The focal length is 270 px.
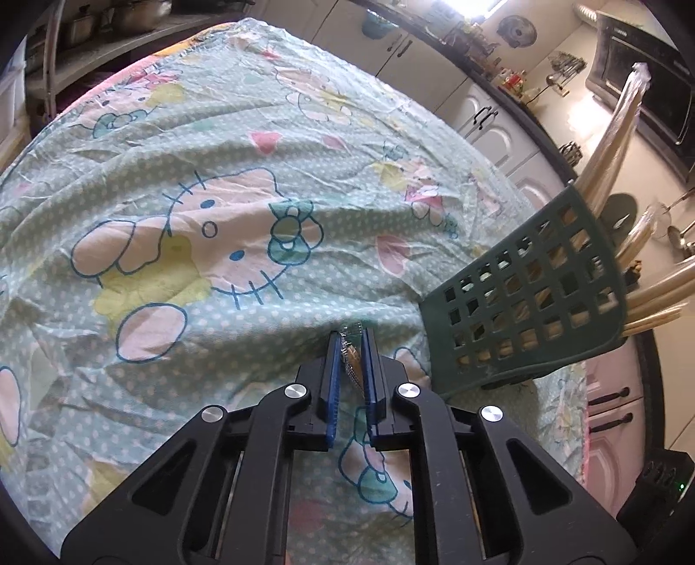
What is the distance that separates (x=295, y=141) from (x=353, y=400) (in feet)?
0.570

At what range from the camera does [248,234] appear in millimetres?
126

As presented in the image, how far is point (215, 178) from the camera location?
5.07 inches

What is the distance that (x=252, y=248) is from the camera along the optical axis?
0.124 metres

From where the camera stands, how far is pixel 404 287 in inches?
6.55

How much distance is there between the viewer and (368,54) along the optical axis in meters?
1.045

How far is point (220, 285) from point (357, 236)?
0.089 m

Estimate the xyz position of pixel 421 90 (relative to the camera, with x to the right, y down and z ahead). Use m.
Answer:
(0.416, -1.050, 1.198)

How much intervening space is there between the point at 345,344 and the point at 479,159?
18.69 inches

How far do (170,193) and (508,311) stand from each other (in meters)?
0.180

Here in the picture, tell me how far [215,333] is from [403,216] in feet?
0.486

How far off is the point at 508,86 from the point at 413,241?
1.810 m

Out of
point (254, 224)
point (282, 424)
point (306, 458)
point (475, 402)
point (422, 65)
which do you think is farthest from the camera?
point (422, 65)

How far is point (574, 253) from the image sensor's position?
0.085 m

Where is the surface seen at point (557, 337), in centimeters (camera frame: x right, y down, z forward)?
(9.0, 2.6, 8.7)

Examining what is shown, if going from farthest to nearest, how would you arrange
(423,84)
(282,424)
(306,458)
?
(423,84) > (306,458) > (282,424)

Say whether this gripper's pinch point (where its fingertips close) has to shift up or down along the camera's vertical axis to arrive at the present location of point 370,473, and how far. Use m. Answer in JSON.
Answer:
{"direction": "down", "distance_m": 0.057}

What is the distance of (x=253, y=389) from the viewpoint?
0.096 meters

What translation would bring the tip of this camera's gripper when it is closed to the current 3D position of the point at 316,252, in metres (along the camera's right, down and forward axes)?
(-0.017, -0.048, 0.013)

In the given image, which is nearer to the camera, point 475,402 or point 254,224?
point 254,224

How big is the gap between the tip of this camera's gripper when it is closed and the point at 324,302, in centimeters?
2.5

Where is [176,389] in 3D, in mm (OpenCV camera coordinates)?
(-65, 43, 80)

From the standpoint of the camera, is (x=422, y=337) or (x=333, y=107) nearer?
(x=422, y=337)

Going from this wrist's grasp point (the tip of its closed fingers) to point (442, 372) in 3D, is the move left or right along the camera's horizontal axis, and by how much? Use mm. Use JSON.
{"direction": "right", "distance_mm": 56}

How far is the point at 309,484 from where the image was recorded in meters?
0.086

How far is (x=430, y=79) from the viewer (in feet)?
3.702
